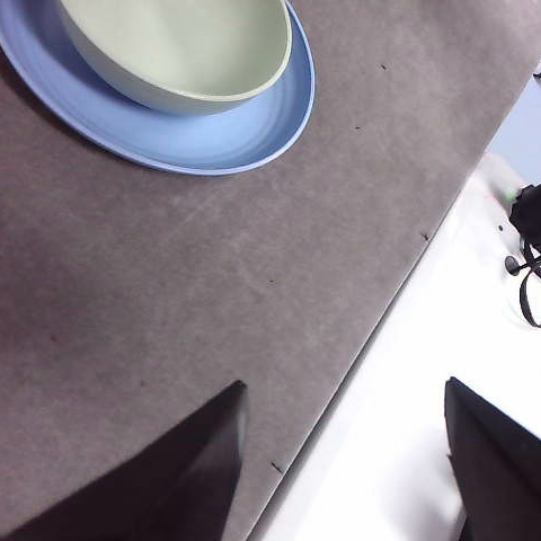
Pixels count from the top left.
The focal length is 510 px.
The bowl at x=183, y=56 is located thirty centimetres from the end effector's fingertips.
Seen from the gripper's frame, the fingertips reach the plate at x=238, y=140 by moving eight centimetres to the left, three centimetres up and twenty-five centimetres forward.
